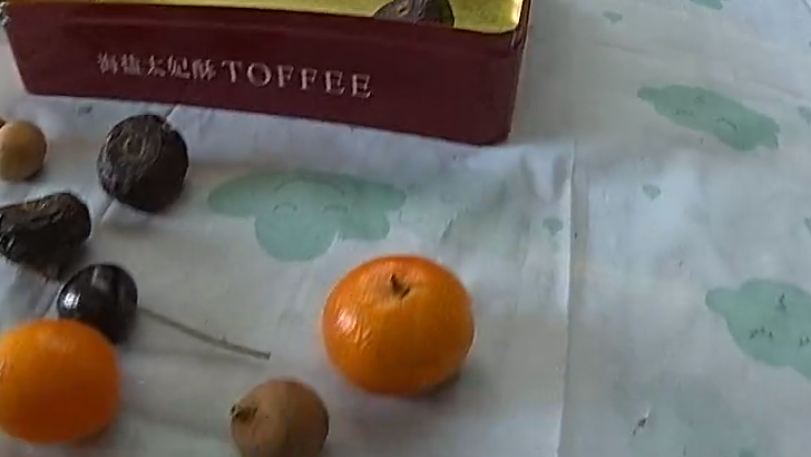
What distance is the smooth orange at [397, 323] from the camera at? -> 179 mm.
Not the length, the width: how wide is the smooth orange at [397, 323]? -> 41 mm.
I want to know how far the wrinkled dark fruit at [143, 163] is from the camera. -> 235 mm.
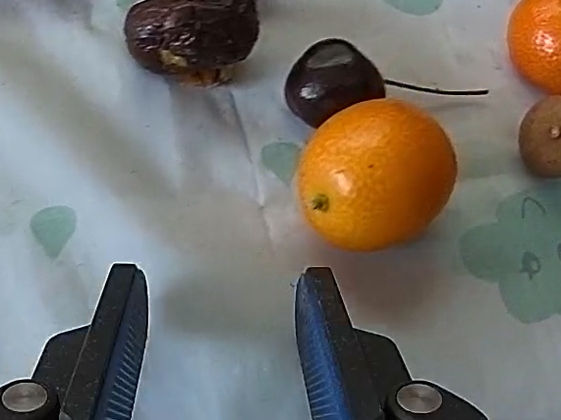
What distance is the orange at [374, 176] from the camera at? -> 130 mm.
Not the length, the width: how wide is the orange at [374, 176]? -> 39 mm.
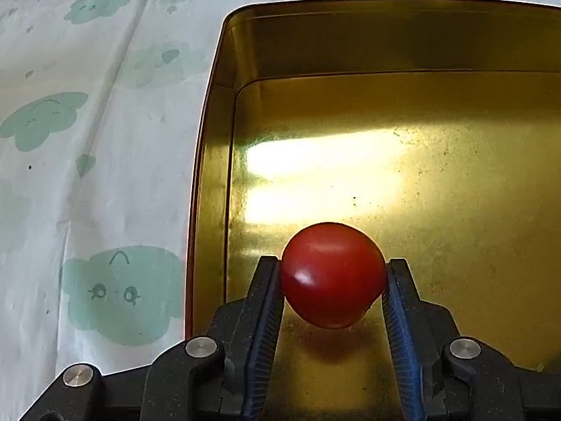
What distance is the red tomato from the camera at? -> 108 mm.
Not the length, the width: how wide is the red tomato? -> 29 mm.
